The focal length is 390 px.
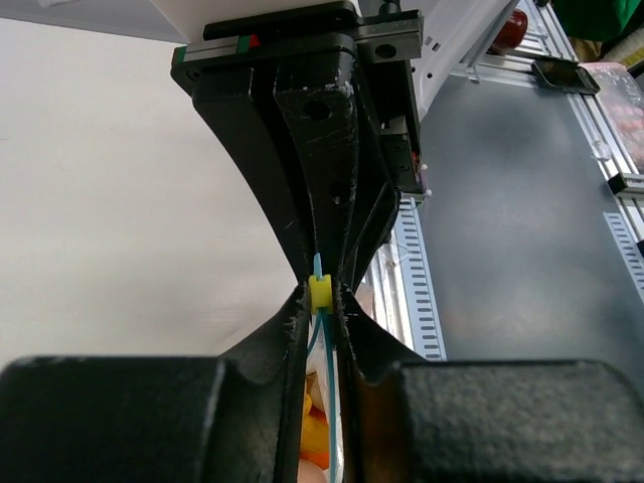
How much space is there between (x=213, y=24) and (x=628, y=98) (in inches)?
48.42

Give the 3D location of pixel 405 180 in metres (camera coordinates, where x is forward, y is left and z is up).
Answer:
(0.187, -0.038, 0.030)

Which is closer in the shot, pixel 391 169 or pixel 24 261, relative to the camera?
pixel 391 169

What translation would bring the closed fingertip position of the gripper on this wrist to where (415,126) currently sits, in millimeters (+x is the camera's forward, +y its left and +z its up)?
(15, -39, 67)

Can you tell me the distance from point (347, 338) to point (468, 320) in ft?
1.441

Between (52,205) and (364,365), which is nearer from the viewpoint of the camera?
(364,365)

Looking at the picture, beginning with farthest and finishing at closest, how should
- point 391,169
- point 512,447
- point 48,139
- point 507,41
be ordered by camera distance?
point 507,41 > point 48,139 > point 391,169 > point 512,447

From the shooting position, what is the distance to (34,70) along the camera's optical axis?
1.692ft

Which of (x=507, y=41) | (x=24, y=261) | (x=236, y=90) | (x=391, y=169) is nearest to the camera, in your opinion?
(x=236, y=90)

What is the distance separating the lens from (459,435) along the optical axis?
0.102 feet

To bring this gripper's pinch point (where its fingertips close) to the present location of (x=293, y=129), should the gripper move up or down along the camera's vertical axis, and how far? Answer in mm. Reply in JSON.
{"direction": "up", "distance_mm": 55}

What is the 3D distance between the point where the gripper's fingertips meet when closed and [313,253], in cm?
2.0

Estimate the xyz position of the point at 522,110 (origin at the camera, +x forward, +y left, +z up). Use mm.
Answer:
(716, -362, 247)

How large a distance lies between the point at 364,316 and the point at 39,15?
719mm

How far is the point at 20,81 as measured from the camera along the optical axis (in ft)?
1.651

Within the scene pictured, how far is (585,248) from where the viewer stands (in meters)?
0.594

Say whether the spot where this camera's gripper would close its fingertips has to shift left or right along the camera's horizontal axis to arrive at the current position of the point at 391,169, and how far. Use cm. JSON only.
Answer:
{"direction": "right", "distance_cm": 3.2}

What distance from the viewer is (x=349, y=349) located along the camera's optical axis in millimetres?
88

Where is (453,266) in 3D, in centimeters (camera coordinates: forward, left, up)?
(52.3, -17.0, -2.9)

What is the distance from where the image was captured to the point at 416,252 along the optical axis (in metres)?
0.519

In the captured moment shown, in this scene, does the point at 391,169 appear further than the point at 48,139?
No

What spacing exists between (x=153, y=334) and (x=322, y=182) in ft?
1.093

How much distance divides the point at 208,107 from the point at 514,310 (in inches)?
19.66

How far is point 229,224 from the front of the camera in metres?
0.478

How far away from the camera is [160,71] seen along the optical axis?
22.18 inches

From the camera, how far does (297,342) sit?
0.313 ft

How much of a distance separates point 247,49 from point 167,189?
1.319 ft
